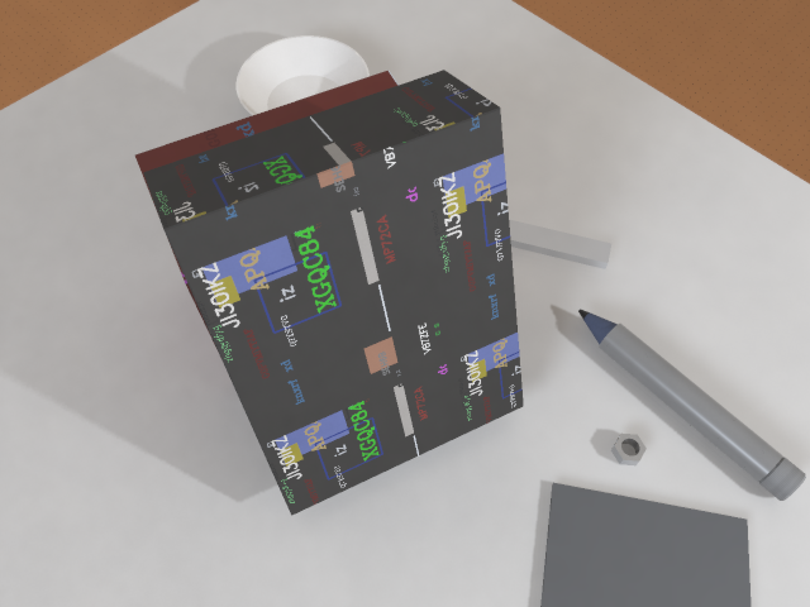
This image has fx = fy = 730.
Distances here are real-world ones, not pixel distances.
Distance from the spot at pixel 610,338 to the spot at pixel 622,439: 50 mm
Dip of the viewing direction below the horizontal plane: 59°
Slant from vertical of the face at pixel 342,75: 42°
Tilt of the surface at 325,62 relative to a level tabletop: 49°
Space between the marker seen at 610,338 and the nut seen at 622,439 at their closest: 22 mm
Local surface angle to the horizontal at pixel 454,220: 69°
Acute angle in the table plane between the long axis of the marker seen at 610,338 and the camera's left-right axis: 47°
